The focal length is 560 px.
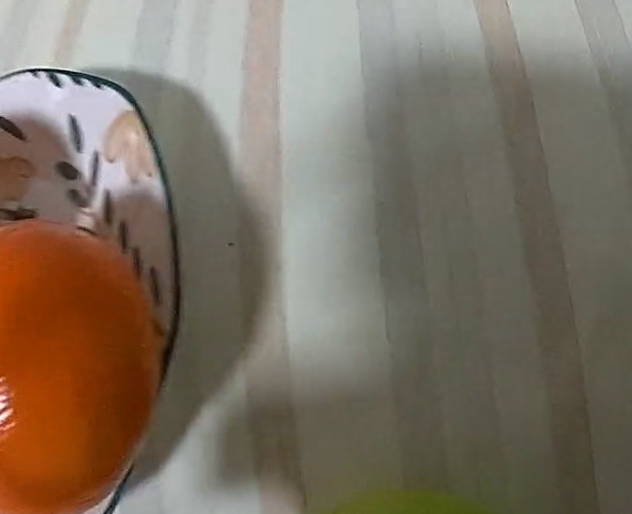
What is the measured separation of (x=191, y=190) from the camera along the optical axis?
0.174 m

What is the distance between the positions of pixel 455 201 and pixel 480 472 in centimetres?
7.9

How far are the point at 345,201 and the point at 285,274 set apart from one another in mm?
28

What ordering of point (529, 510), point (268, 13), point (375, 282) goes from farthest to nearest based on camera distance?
1. point (268, 13)
2. point (375, 282)
3. point (529, 510)

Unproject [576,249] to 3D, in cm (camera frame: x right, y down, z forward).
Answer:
(7.6, -0.4, 15.2)

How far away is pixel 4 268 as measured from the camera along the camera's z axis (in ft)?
0.314

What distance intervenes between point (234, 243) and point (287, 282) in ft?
0.069

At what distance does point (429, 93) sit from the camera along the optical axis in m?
0.175

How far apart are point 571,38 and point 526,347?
0.116 meters

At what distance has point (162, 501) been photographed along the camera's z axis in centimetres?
14.5

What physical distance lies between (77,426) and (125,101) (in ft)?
0.315

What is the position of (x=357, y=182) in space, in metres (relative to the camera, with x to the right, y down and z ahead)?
(0.012, -0.023, 0.167)

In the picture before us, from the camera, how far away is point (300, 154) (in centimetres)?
17.3

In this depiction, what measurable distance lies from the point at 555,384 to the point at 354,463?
2.37 inches

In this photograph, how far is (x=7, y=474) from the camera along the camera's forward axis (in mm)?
93

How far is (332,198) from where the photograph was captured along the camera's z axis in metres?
0.167

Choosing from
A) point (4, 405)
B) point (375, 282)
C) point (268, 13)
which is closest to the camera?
point (4, 405)

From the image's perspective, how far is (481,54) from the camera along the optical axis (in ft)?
0.585

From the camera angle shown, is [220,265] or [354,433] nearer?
[354,433]

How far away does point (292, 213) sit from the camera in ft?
0.548

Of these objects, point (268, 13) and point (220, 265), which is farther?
point (268, 13)

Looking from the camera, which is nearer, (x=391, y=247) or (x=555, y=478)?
(x=555, y=478)

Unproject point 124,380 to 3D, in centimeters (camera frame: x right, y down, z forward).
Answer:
(-3.8, 2.1, 10.2)
